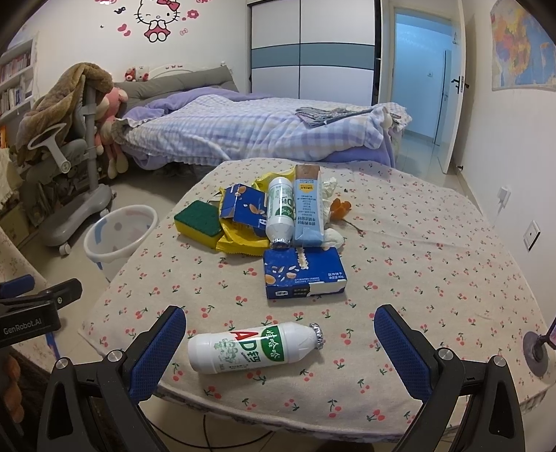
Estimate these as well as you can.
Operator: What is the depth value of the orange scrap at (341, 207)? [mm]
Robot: It's roughly 372 mm from the lens.
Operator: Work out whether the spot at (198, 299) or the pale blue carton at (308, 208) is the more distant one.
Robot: Farther: the pale blue carton at (308, 208)
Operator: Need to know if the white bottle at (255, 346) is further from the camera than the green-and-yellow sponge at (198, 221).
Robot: No.
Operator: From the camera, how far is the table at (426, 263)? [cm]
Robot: 29.2 cm, roughly.
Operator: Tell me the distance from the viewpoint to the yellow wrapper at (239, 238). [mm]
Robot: That's 300 mm.
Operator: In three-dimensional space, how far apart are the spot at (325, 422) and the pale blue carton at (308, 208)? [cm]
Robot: Around 24.1 cm, point to point.
